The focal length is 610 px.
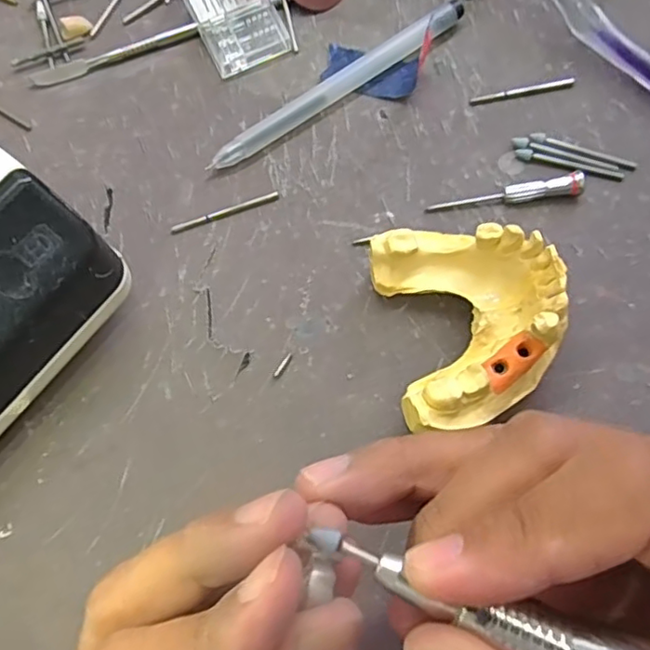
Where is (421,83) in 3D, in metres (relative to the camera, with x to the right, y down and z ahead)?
(0.040, -0.102, 0.260)

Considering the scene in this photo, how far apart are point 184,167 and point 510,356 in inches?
5.75

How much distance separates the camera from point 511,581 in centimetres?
10.8

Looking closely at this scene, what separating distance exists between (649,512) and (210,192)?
19.1 centimetres

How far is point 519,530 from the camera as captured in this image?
11.1 cm

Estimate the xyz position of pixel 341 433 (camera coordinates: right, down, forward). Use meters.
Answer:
(0.006, 0.038, 0.213)

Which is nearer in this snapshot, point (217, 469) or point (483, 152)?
point (217, 469)

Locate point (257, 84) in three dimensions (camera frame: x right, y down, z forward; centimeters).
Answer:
(-2.9, -10.3, 26.0)

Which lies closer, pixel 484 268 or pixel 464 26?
pixel 484 268

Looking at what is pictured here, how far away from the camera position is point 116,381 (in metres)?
0.217

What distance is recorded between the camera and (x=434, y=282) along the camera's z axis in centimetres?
21.9

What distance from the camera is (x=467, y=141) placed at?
251 mm

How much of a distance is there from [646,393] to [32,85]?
10.76 inches

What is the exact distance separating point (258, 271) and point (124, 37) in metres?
0.130

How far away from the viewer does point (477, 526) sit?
4.57 inches

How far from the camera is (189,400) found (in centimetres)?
21.5

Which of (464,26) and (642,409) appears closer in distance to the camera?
(642,409)

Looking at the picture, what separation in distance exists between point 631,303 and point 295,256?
125mm

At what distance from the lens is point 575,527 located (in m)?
0.107

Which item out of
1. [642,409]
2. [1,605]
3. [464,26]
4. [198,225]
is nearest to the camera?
[1,605]

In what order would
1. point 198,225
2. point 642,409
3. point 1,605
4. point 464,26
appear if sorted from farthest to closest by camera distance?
point 464,26
point 198,225
point 642,409
point 1,605

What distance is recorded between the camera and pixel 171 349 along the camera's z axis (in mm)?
221

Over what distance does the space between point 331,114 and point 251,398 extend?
123mm
